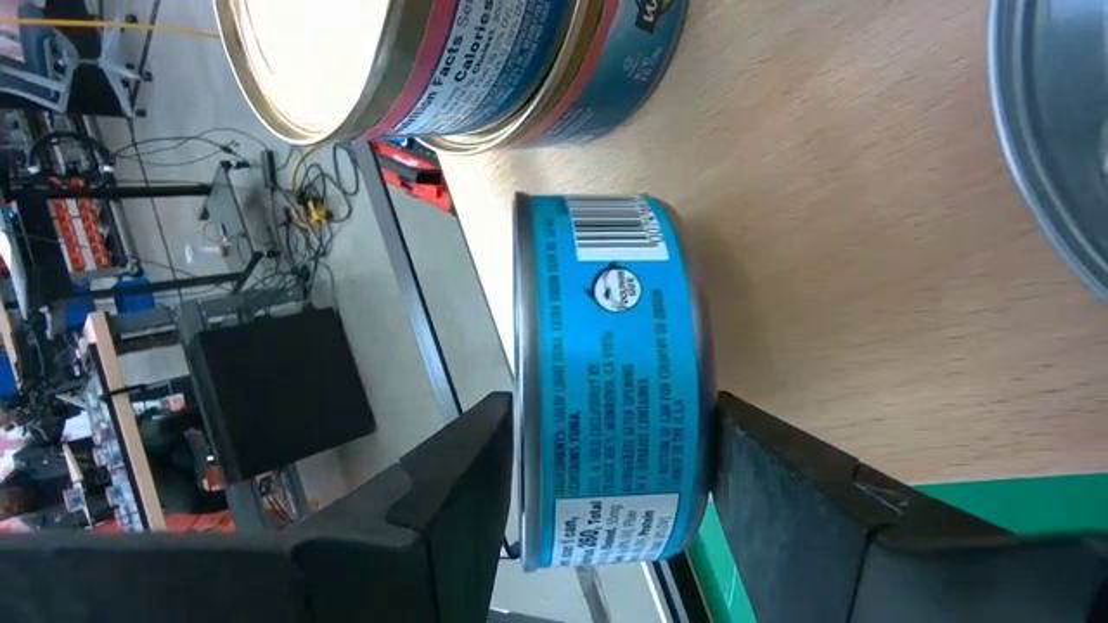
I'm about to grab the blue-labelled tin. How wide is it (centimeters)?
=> About 3.4 centimetres.
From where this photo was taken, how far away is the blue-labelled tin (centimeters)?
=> About 9.3 centimetres.
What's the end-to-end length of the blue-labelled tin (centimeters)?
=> About 7.0 centimetres.
